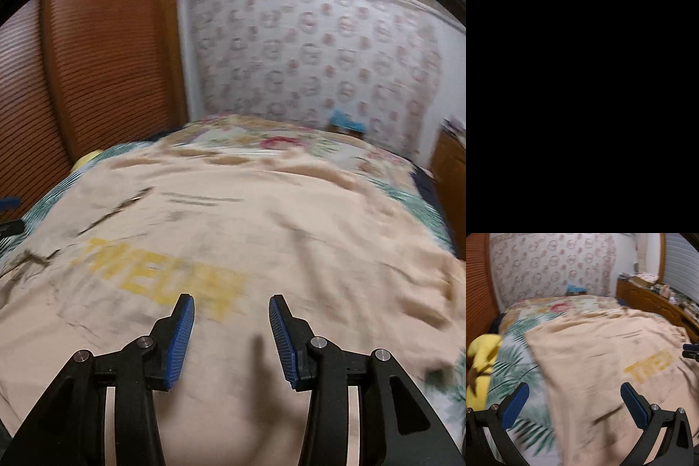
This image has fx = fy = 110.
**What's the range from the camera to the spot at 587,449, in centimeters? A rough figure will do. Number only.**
9

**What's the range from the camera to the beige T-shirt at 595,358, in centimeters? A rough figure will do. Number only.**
20

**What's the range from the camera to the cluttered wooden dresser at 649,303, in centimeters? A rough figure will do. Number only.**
134

